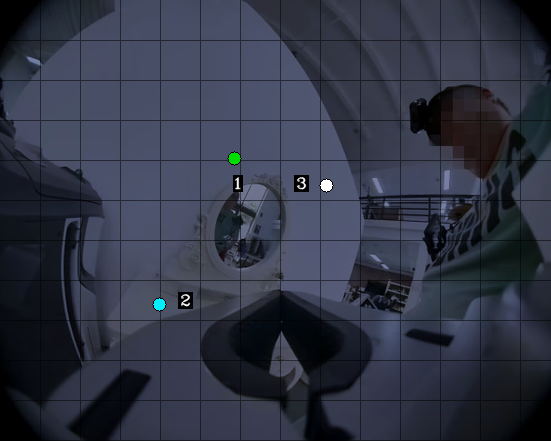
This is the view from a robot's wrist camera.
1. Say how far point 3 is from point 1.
Roughly 909mm in a straight line.
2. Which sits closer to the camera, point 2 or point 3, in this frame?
Point 2 is closer to the camera.
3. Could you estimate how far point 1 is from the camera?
813mm, roughly.
